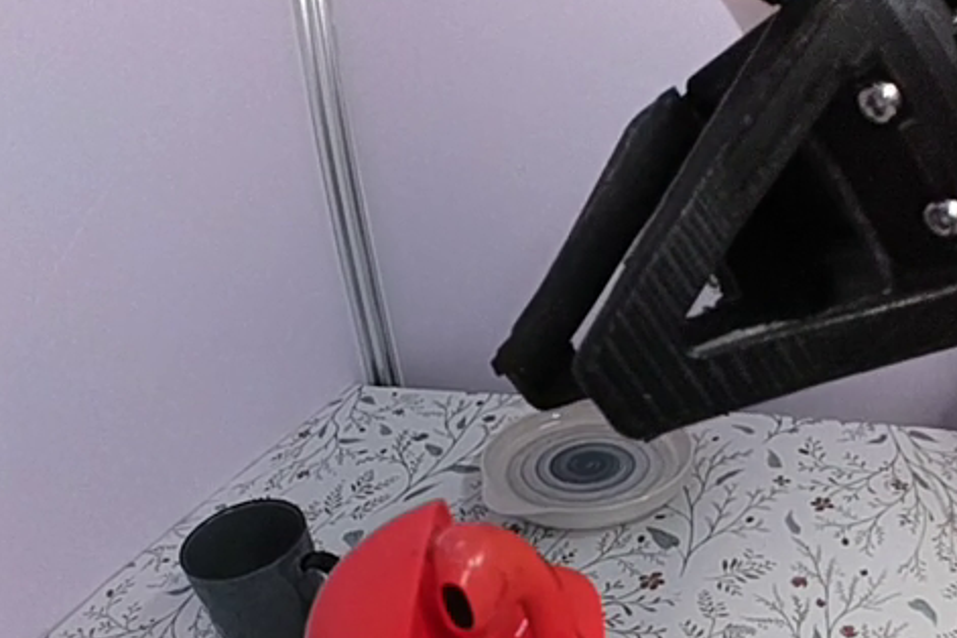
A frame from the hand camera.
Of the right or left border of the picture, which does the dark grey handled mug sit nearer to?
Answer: Left
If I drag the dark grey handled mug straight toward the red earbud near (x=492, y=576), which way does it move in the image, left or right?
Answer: Right
